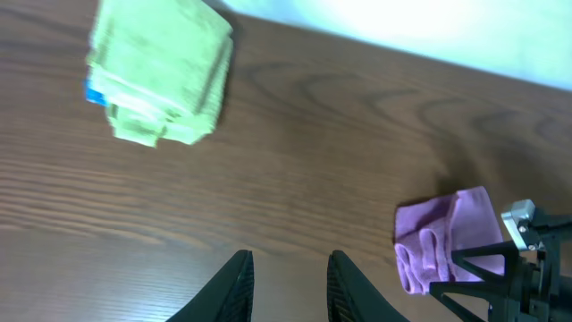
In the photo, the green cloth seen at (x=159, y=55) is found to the left of the gripper.
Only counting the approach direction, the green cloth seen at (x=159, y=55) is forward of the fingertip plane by 25.3cm.
